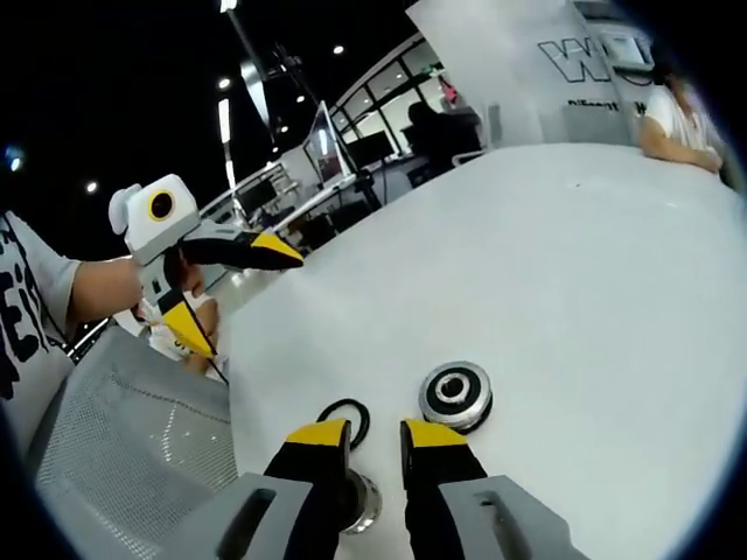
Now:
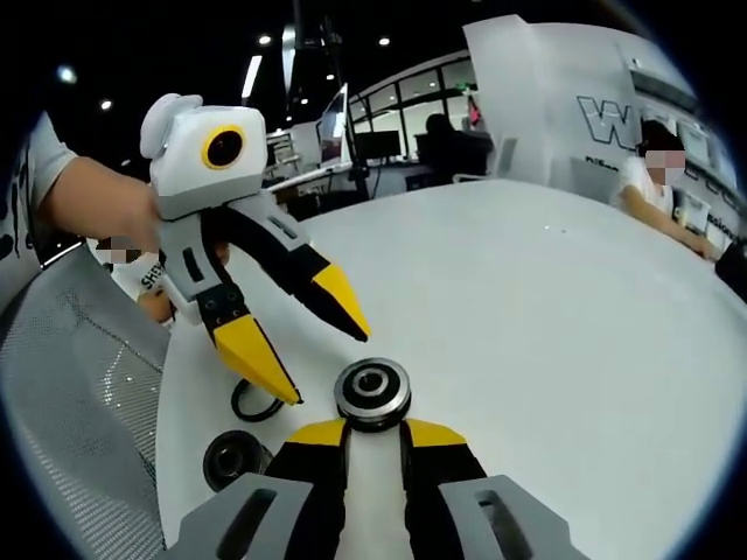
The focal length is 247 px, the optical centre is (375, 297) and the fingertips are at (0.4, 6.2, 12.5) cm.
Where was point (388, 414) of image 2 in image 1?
[475, 416]
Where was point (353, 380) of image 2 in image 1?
[435, 389]
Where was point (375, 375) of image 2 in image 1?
[455, 379]
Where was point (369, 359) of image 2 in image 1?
[446, 365]
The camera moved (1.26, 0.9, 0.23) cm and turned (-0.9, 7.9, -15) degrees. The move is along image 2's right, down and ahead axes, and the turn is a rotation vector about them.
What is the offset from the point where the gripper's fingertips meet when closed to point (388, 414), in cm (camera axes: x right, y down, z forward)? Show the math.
Match in image 1: (475, 416)
Lens distortion: too large to triangulate
Depth ≈ 11.4 cm
Right of the camera ≈ 0.7 cm
Down from the camera ≈ 5.8 cm
Offset = (right, down, depth) − fingertips = (0.7, 5.8, 11.4) − (0.4, 6.2, 12.5) = (0.3, -0.4, -1.1) cm
Between the fingers? yes
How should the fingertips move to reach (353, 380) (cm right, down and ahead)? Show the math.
Match in image 1: (435, 389)
Lens distortion: too large to triangulate
Depth ≈ 13.2 cm
Right of the camera ≈ -1.3 cm
Down from the camera ≈ 4.7 cm
Offset = (right, down, depth) − fingertips = (-1.3, 4.7, 13.2) − (0.4, 6.2, 12.5) = (-1.7, -1.5, 0.7) cm
Between the fingers? maybe
